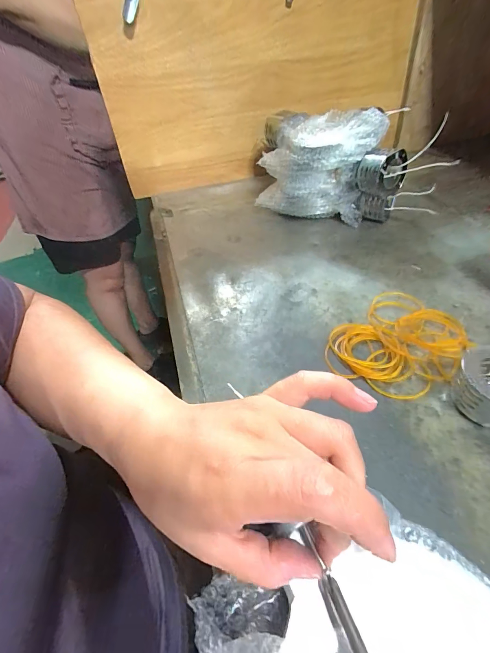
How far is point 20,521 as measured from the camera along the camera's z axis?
162mm

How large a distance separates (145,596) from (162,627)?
32mm

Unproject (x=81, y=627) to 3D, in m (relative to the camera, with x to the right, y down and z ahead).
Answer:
(-0.098, 0.180, 0.193)

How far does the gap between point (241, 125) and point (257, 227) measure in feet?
0.792

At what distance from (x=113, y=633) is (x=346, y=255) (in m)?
0.425

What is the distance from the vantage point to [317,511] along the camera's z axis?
0.110 metres

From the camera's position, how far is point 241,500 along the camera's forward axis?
0.401ft

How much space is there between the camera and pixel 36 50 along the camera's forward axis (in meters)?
0.671

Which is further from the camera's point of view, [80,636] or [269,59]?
[269,59]

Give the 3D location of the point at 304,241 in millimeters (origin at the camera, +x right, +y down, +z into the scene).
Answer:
(85, -121, 459)

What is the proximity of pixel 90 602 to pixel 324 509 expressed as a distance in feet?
0.636

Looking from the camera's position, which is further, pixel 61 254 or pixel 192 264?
pixel 61 254

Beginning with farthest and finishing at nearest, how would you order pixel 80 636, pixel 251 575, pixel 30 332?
pixel 30 332
pixel 80 636
pixel 251 575

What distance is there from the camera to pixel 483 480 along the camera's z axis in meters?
0.215

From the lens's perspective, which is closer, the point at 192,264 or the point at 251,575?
the point at 251,575

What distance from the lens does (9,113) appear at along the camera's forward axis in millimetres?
754

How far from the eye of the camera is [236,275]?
410 millimetres

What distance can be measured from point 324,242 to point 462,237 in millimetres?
177

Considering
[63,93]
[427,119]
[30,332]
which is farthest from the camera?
[63,93]

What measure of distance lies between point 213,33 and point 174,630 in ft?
2.407

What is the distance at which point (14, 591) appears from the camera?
5.84 inches

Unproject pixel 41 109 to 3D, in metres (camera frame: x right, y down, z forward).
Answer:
(-0.474, -0.508, 0.755)

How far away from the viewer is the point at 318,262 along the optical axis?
1.376ft
